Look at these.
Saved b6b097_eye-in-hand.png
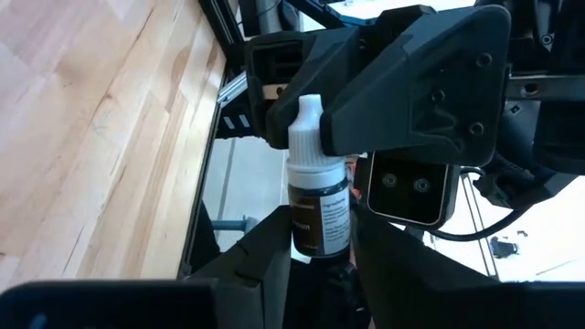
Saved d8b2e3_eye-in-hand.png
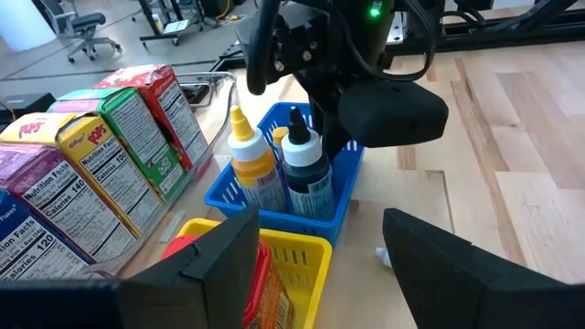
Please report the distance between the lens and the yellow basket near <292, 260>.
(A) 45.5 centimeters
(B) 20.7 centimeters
B
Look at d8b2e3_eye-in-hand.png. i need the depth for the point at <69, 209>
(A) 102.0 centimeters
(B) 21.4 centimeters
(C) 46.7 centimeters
B
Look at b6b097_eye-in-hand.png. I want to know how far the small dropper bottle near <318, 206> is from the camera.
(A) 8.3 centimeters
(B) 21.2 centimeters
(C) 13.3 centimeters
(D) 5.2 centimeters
A
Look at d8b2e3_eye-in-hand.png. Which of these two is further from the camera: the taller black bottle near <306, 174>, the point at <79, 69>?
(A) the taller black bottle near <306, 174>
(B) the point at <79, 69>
B
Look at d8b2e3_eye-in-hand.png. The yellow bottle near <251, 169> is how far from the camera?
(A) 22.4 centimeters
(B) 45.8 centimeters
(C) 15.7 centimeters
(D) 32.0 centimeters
A
